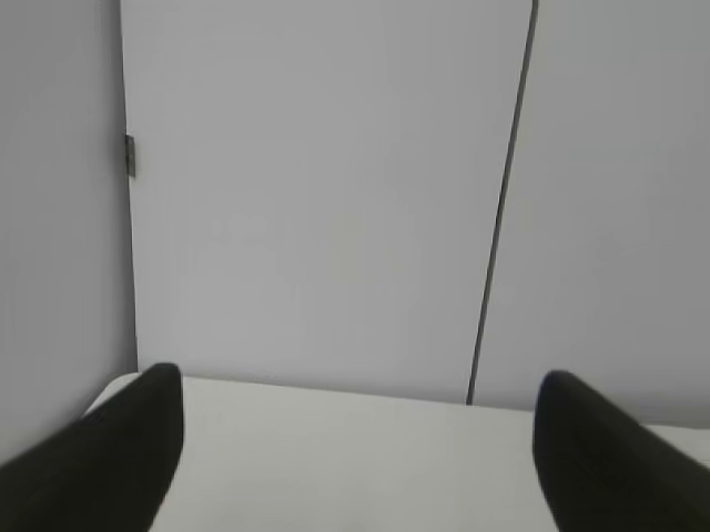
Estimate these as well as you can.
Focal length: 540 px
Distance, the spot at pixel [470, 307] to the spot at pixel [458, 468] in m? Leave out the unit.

0.176

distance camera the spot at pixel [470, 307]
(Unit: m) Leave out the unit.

0.625

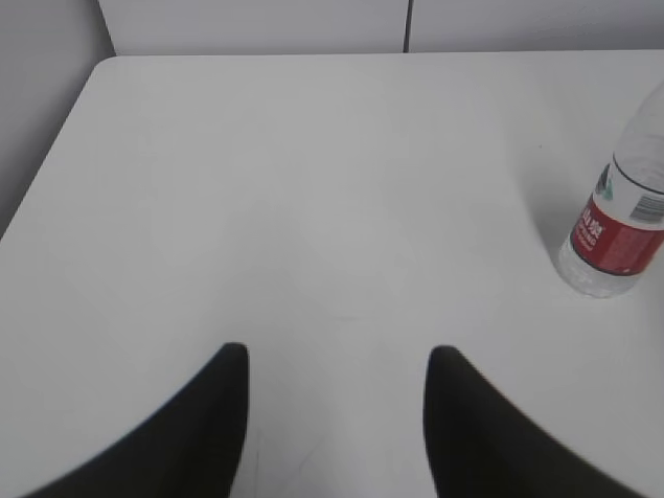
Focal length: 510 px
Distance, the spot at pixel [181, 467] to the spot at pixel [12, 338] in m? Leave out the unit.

0.405

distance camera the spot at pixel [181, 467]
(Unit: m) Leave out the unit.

0.073

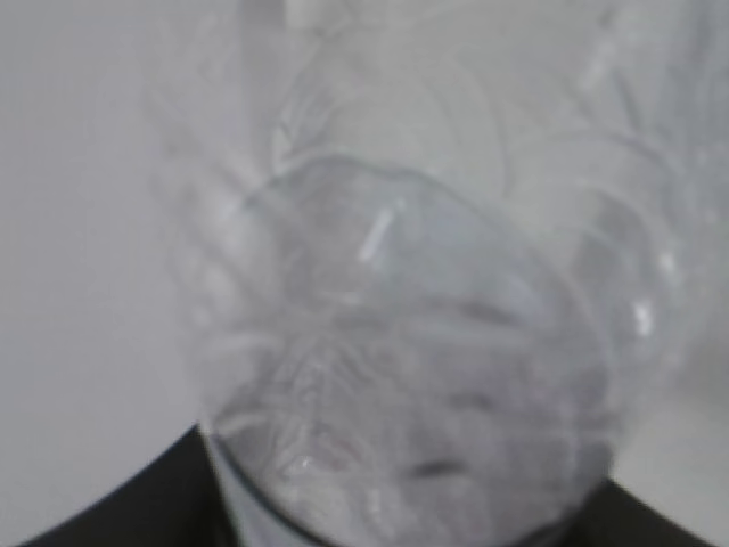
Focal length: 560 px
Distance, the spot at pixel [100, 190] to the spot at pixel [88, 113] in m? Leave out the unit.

0.049

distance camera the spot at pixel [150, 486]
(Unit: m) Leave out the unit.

0.077

